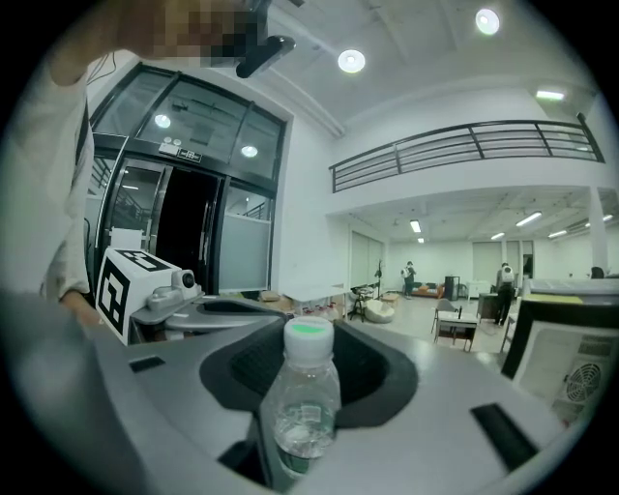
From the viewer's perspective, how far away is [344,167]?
10.639 feet

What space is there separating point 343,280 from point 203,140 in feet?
14.47

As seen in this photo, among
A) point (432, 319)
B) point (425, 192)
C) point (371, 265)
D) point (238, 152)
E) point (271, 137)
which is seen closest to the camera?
point (425, 192)

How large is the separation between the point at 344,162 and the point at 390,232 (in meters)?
3.56

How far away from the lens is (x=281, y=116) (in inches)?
106.38

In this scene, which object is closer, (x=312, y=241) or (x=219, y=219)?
(x=219, y=219)

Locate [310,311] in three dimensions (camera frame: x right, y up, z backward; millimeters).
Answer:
(-23, -1018, -2279)

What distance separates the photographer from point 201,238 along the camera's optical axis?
2.26 metres

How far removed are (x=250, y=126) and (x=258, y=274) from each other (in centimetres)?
302.1

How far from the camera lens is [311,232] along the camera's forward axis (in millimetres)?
3048

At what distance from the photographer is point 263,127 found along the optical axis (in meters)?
2.56

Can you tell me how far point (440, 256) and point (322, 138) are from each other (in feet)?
21.85

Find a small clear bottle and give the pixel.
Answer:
(305, 401)

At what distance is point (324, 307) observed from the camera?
249.6 cm

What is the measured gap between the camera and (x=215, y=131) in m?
1.87

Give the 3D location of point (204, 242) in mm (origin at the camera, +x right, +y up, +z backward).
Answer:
(-1940, 137, -2270)

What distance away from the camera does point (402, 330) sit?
9.349ft

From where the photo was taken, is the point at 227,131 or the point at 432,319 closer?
the point at 227,131
